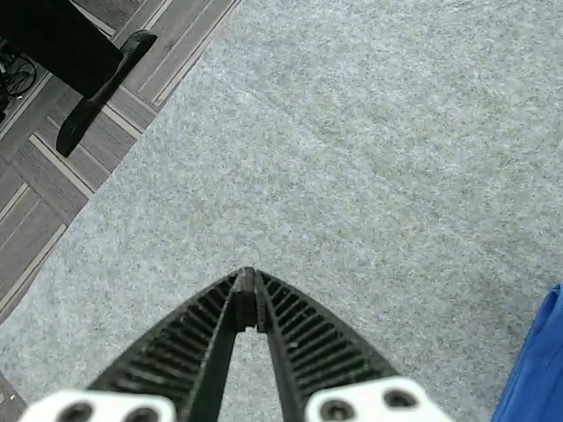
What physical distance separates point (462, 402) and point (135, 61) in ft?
3.946

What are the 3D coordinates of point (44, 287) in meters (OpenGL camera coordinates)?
(-0.188, -0.067, -0.334)

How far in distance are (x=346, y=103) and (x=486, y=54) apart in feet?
0.330

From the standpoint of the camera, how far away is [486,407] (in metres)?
0.233

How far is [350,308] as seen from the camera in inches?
10.45

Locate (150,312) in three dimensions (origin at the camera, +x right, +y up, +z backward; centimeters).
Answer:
(-9.1, -7.9, -30.4)

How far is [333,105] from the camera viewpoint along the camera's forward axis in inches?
11.89

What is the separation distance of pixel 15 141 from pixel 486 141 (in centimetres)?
135.9

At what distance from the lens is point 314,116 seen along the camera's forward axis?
30.4 cm

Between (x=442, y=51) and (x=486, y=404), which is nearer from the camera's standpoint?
(x=486, y=404)

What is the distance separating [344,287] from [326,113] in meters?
0.129

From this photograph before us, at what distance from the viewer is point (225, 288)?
0.385 feet

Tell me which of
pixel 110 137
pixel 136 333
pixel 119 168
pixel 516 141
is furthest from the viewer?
pixel 110 137

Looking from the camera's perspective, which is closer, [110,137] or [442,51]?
[442,51]

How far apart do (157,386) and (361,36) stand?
29.6 centimetres

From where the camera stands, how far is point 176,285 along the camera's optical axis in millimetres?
303

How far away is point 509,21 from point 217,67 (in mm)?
219

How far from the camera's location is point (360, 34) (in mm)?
308

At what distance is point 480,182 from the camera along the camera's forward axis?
0.864 feet

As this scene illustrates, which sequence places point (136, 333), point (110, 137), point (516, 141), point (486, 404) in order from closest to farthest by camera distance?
point (486, 404)
point (516, 141)
point (136, 333)
point (110, 137)

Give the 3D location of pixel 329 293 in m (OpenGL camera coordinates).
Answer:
(0.039, -0.058, -0.271)

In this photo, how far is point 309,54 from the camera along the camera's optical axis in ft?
1.037

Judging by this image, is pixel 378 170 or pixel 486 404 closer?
pixel 486 404
